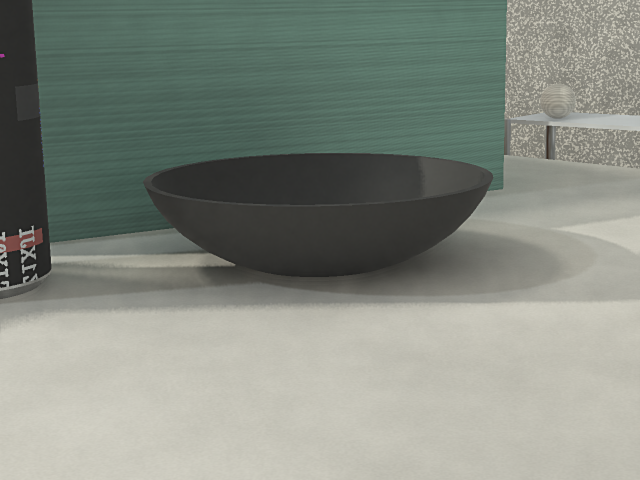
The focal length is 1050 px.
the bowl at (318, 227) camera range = 0.345 m
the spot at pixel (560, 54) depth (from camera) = 2.931 m
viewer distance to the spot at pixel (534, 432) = 0.239 m
